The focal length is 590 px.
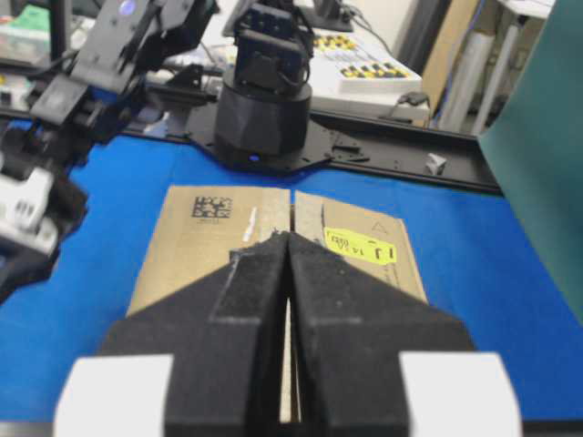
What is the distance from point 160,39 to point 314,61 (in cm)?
83.0

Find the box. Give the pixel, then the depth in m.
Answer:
(209, 251), 0.434 m

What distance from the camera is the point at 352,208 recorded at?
1.700ft

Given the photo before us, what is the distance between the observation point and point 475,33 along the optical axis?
2.62 metres

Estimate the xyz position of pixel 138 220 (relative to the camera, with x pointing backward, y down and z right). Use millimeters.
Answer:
(-642, -6, -162)

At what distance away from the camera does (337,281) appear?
0.12 m

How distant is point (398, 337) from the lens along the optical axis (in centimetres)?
9.1

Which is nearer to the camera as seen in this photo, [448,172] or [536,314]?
[536,314]

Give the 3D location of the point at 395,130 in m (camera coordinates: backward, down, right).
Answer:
(-0.954, -0.155, 0.174)

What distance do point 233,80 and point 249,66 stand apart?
1.84 inches

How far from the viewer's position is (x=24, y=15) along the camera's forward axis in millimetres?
2746

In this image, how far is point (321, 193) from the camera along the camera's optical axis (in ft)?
2.50

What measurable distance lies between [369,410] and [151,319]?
40mm

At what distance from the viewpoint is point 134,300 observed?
1.249ft

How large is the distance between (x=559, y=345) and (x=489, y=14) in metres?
2.35

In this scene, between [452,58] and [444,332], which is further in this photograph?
[452,58]

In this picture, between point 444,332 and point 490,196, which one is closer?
point 444,332

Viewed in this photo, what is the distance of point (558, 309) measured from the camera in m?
0.64
